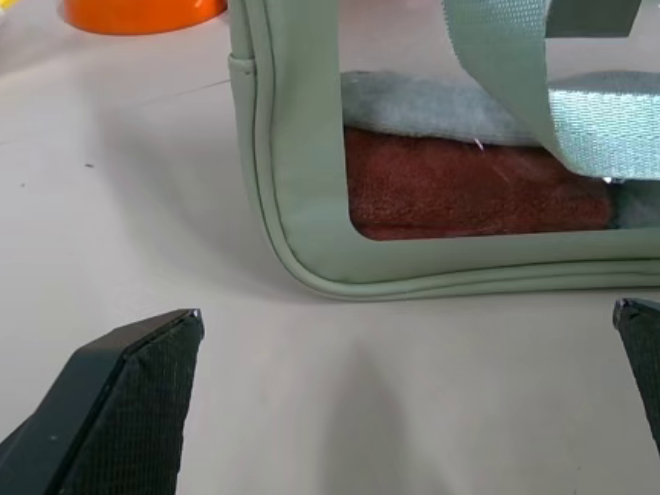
the point at (576, 277) camera range: 18.8 centimeters
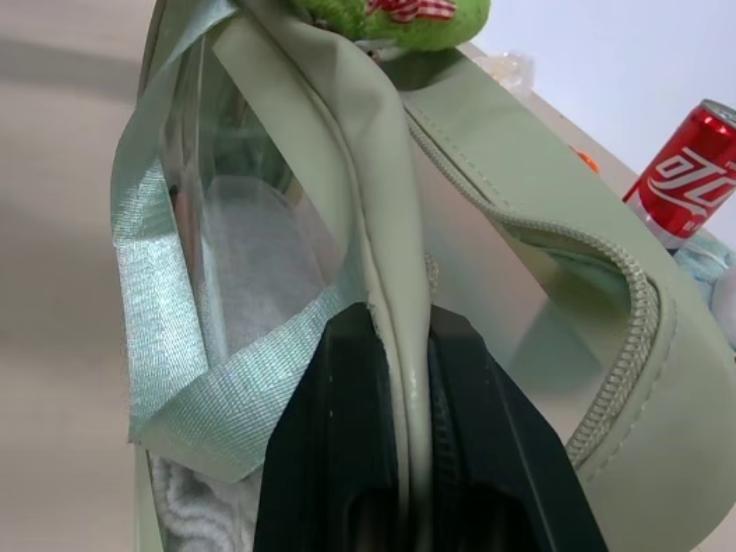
the point at (3, 387) camera range: 20.2 centimeters
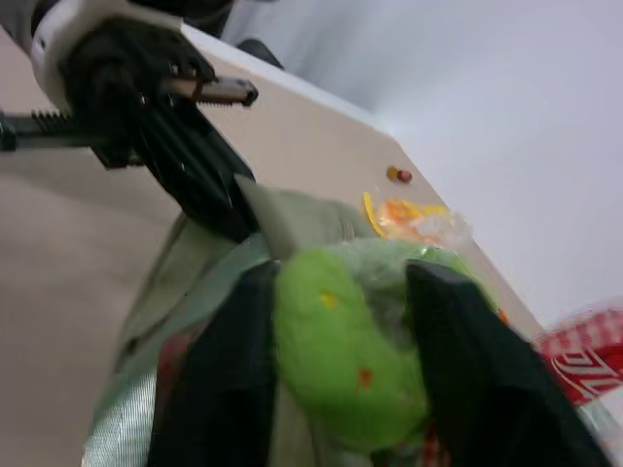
the point at (549, 375) camera range: 6.3 centimeters
